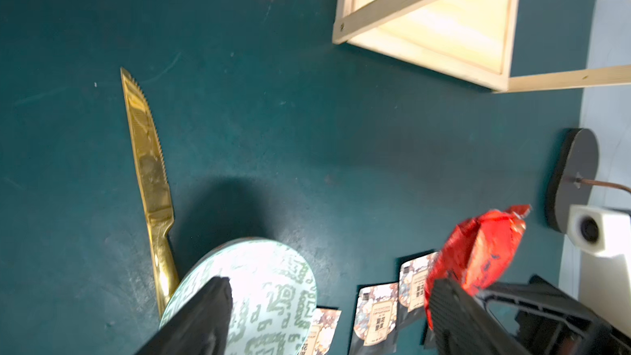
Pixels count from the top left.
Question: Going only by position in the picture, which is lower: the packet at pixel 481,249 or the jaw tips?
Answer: The jaw tips

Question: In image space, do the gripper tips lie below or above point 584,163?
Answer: Below

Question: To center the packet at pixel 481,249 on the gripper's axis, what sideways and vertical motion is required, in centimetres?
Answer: Right 9.6cm, then down 5.0cm

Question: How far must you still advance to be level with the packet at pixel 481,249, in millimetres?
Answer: 64mm

